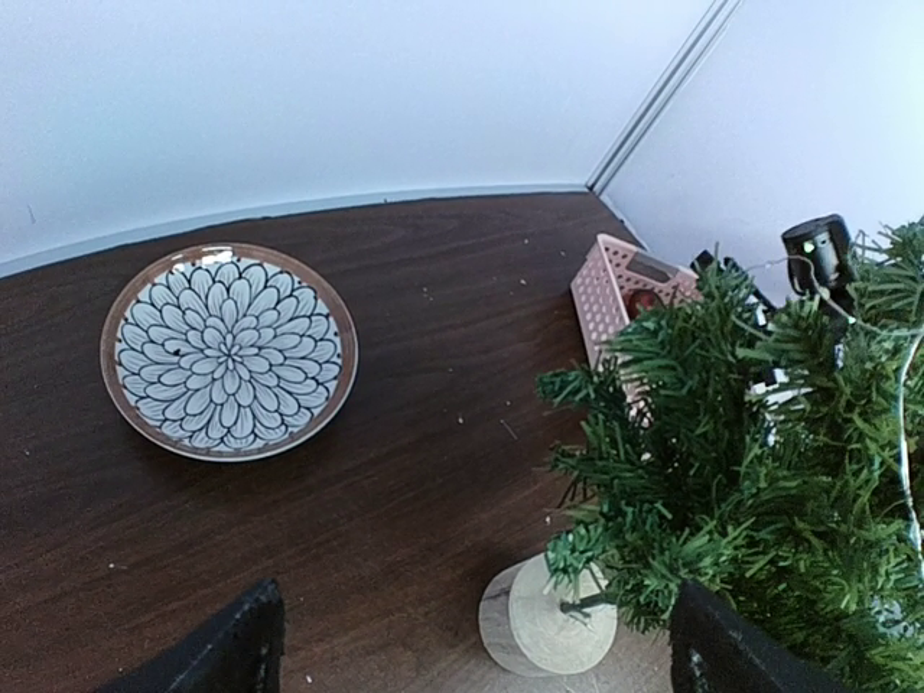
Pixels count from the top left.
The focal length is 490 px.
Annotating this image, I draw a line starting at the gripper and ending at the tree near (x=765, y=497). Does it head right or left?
right
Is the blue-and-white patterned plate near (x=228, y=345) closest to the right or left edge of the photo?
left
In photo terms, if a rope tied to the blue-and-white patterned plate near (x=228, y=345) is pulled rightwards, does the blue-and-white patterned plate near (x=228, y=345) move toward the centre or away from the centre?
toward the centre
